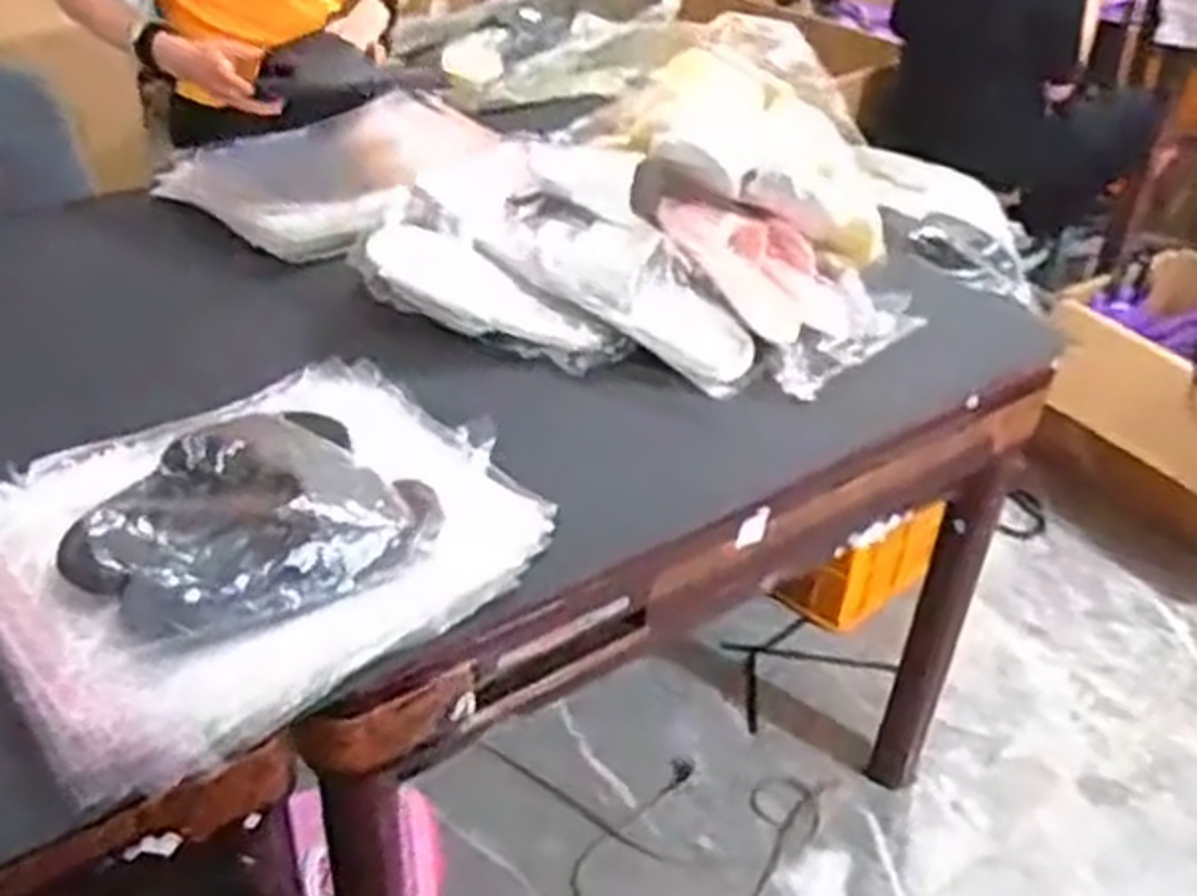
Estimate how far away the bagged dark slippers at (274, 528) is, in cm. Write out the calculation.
Opposite edges: (119, 615), (431, 490)
Physical size ≈ 28.4 cm
Size in the image = √((431 - 119)² + (615 - 490)²) = 336 px
Focal length ≈ 1220 px
Distance = focal length · physical size / size in the image = 1220 · 28.4 / 336 = 103.1 cm
